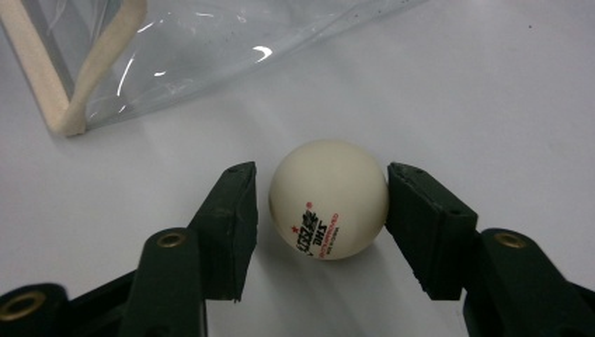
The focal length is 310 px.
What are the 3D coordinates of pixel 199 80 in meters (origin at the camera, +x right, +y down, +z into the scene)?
(-0.046, -0.041, 0.145)

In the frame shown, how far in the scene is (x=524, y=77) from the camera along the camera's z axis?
0.530ft

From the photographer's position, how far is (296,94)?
145mm

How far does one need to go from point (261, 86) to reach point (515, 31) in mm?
154

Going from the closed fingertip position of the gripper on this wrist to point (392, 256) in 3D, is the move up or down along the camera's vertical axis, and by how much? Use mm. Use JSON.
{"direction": "down", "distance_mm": 27}

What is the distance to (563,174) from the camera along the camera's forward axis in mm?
136

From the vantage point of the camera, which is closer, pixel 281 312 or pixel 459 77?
pixel 281 312

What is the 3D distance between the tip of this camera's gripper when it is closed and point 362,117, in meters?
0.048

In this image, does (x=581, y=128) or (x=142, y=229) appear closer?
(x=142, y=229)

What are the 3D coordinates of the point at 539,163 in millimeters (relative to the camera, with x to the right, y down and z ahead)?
(111, -2, 138)

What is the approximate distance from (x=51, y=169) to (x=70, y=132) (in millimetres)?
16

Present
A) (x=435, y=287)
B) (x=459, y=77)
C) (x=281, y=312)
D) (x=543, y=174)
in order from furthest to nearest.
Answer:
1. (x=459, y=77)
2. (x=543, y=174)
3. (x=281, y=312)
4. (x=435, y=287)

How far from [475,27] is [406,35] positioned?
0.045 metres

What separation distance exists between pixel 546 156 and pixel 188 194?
0.160 metres

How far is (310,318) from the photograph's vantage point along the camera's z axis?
10.4 centimetres

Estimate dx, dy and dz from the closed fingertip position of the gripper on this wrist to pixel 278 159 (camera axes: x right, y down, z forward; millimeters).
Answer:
(-17, -10, 17)

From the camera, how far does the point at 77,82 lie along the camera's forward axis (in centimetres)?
11.0

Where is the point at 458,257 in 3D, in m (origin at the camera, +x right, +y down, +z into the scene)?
(0.037, 0.020, 0.069)

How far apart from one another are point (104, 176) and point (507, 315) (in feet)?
0.438

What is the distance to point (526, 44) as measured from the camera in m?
0.173

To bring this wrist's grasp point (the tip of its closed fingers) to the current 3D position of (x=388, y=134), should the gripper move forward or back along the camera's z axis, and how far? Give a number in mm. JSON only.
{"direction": "forward", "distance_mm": 27}

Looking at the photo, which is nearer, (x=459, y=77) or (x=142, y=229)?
(x=142, y=229)

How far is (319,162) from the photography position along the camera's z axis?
0.262ft

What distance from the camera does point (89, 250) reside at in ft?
0.354

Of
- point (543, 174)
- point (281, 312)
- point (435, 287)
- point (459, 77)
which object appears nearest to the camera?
point (435, 287)

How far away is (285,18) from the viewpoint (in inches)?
6.63
